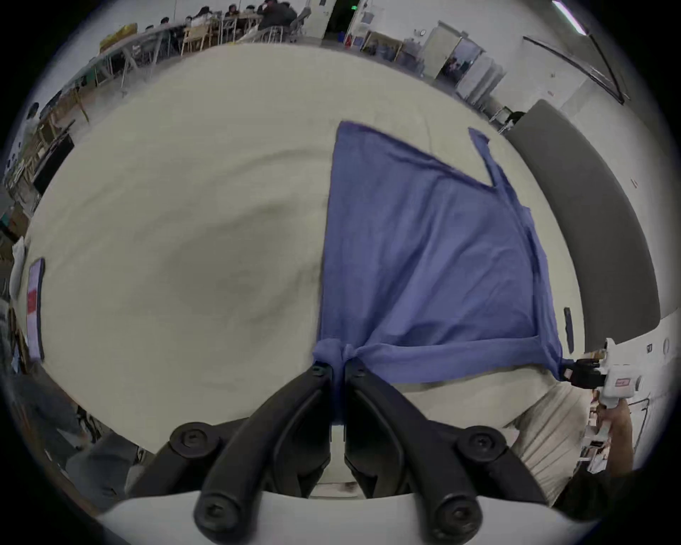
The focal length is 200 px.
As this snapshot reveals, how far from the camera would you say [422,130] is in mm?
370

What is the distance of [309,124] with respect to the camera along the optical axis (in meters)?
0.265

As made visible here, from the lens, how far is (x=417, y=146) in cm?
33.0

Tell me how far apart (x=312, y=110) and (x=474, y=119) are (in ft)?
3.276

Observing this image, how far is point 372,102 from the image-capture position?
362 mm

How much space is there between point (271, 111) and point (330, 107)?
0.118m

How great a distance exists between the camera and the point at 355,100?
341 millimetres

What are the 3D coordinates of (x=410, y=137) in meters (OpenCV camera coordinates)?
(0.144, -0.278, 0.336)

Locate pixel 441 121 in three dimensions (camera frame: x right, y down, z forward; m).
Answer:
(0.307, -0.461, 0.449)

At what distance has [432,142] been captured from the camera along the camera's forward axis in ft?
1.182

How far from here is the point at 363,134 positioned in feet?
0.950

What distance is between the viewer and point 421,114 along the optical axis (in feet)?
1.377

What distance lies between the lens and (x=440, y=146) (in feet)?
1.202

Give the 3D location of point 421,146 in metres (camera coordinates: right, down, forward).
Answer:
(0.163, -0.255, 0.333)

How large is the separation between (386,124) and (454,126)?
36.8 centimetres
